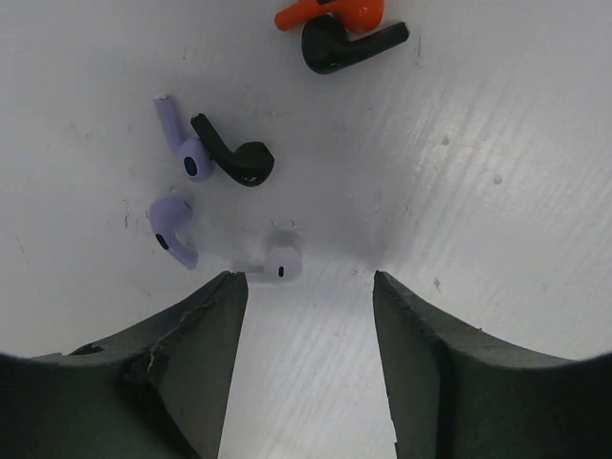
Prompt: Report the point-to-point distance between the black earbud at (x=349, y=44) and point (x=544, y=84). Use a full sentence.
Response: The direct distance between the black earbud at (x=349, y=44) and point (x=544, y=84) works out to 6.6 cm.

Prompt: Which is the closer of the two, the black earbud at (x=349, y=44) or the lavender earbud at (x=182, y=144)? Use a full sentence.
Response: When the black earbud at (x=349, y=44) and the lavender earbud at (x=182, y=144) are compared by distance to the camera, the closer is the black earbud.

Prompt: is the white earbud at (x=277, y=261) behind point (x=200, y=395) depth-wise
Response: yes

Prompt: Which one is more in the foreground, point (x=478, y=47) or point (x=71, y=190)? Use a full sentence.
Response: Looking at point (x=478, y=47) and point (x=71, y=190), what sits nearer the lens is point (x=478, y=47).

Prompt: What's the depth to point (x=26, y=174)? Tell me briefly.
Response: Point (x=26, y=174) appears at a camera distance of 15.0 cm.

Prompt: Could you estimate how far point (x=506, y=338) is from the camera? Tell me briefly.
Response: From the lens, point (x=506, y=338) is about 16.9 cm away.

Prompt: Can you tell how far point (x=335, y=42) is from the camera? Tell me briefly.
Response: The depth of point (x=335, y=42) is 11.2 cm.

